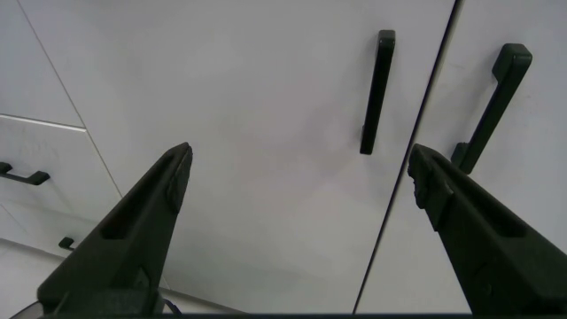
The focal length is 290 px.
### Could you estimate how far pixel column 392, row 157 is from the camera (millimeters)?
About 270 millimeters

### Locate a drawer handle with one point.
column 38, row 178

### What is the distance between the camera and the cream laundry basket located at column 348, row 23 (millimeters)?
No cream laundry basket in this image

